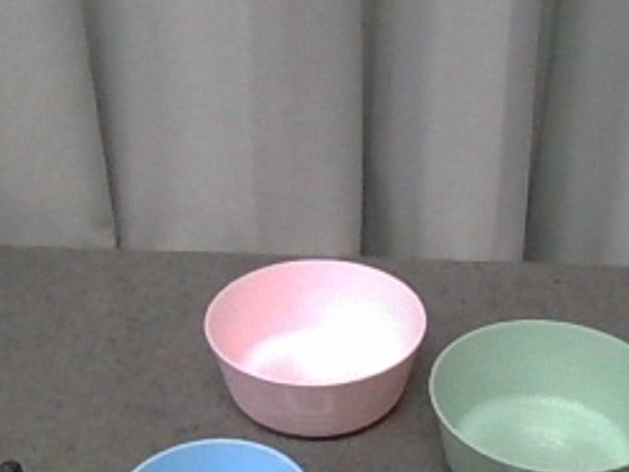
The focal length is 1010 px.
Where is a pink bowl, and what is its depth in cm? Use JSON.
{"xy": [315, 338], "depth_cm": 60.8}
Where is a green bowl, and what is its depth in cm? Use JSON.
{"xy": [556, 414], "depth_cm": 54.7}
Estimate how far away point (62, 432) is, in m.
0.542
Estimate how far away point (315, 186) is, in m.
0.685
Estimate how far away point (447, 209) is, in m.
0.702
